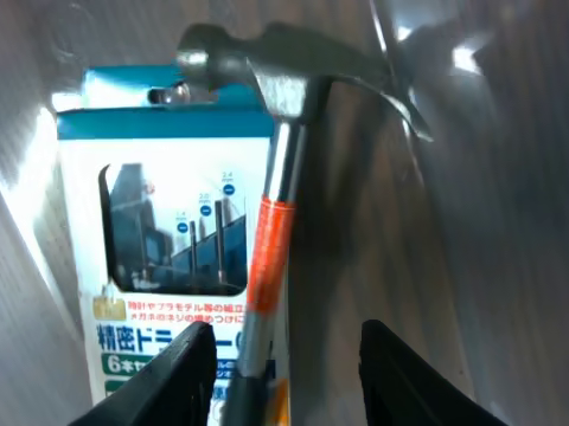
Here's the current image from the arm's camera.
What's the distance to the spot at pixel (x=562, y=234) from the camera position (centimetres)?
Close to 15.5 cm.
What's the front-to-back distance from the spot at pixel (x=90, y=207) to the spot at pixel (x=330, y=152), relative to the camera (centimetres)?
Roughly 2.3 cm.
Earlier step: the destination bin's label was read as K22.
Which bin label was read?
The bin label was read as K22.
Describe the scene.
A hammer with an orange band on its handle lies over a white and teal package with Japanese text. They rest on a dark, shiny brown surface with bright reflections. Two black gripper fingers reach in from the bottom.
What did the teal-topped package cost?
I can't tell what it cost from the photo.
camera to the small hammer located at (x=275, y=225) distance pls
Report lengths in centimetres.
I'd say 11.4 cm.
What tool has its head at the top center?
A hammer.
